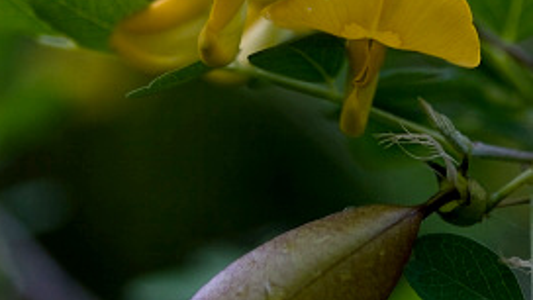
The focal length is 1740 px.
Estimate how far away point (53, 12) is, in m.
0.199
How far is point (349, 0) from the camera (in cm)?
17.2
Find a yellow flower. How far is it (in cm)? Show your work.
Position in the image: (383, 20)
Endpoints: (267, 14), (471, 22)
Apparent size = √((471 − 267)² + (22 − 14)²) = 204 px
Actual size ≈ 2.0 cm
Distance from the camera = focal length × actual size ÷ apparent size = 1740 × 2.0 ÷ 204 = 17.1 cm
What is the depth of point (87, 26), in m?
0.201
